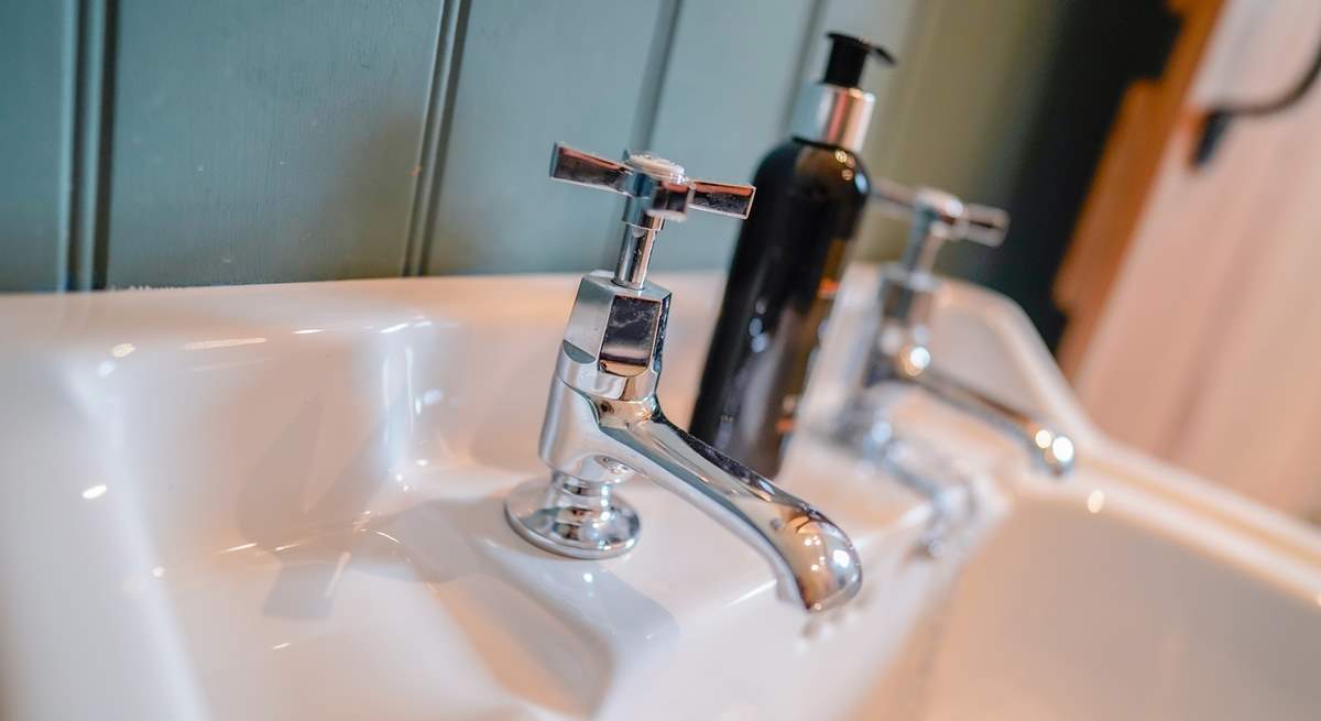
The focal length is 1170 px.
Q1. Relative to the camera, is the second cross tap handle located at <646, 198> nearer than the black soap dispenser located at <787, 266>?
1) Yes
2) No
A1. 1)

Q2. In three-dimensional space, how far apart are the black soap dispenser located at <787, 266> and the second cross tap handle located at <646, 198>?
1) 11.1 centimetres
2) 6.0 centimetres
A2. 1)

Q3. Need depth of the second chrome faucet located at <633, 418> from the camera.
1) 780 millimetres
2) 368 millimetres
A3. 2)

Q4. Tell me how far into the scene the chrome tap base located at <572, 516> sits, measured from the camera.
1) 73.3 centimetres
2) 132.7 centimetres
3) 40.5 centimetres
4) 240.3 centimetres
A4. 3)

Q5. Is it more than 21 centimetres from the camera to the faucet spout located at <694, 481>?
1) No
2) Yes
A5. 2)

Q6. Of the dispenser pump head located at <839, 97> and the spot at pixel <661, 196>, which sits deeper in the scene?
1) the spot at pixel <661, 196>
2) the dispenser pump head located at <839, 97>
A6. 2)

